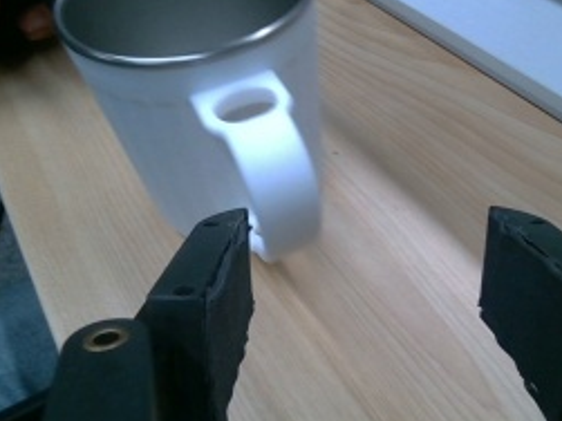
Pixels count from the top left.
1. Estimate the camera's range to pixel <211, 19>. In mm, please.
Pixel <211, 19> has a depth from the camera of 198 millimeters.
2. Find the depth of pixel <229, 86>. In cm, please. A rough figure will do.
The z-distance from the camera to pixel <229, 86> is 15 centimeters.
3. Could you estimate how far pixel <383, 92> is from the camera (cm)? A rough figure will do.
The z-distance from the camera to pixel <383, 92> is 27 centimeters.
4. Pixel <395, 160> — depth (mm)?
The camera sees pixel <395, 160> at a depth of 240 millimeters.
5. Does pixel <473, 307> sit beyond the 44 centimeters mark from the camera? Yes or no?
No
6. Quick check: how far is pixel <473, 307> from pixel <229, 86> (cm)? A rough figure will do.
The Euclidean distance from pixel <473, 307> to pixel <229, 86> measures 13 centimeters.
